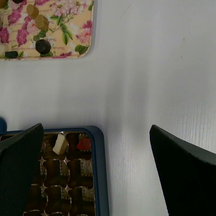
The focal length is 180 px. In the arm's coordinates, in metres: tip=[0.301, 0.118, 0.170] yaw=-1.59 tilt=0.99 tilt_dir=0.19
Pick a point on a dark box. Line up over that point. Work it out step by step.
Dark box: at (99, 180)
Going straight down, the gripper lands at: (125, 126)
Error right in the picture ≈ -0.031 m
Error up in the picture ≈ -0.080 m
Picture right, in the arm's axes = (cos(yaw), sin(yaw)) = (cos(-1.59), sin(-1.59)) = (-0.019, -1.000)
Picture up, in the arm's axes = (-sin(yaw), cos(yaw)) = (1.000, -0.019)
Move = error right * picture right + error up * picture up = -0.031 * (-0.019, -1.000) + (-0.080) * (1.000, -0.019) = (-0.079, 0.033) m
Target = tip + move = (0.301, 0.118) + (-0.079, 0.033) = (0.222, 0.151) m
Length of the move = sqrt((-0.079)^2 + 0.033^2) = 0.086 m
Lined up before the move (within 0.02 m)? 0.086 >= 0.02, so no
